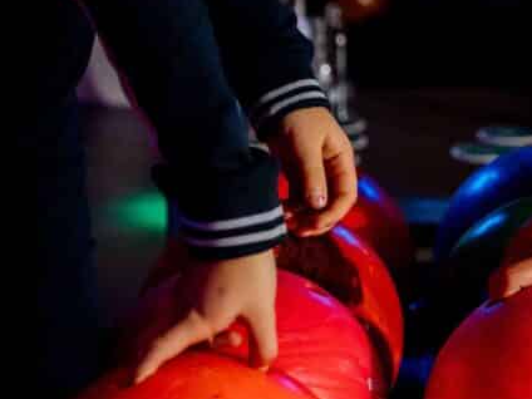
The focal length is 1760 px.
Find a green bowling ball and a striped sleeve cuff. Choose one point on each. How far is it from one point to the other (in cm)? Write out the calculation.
Green bowling ball: at (498, 236), depth ≈ 151.4 cm
Striped sleeve cuff: at (223, 205), depth ≈ 117.9 cm
Gap across the image ≈ 20.9 cm
Depth gap = 151.4 - 117.9 = 33.5 cm
Distance = √(gap across the image² + depth gap²) = √(20.9² + 33.5²) = 39.5 cm
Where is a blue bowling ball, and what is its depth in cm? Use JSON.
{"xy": [516, 186], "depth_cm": 171.9}
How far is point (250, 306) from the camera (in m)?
1.221
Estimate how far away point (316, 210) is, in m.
1.380
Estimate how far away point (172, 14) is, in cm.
116.8
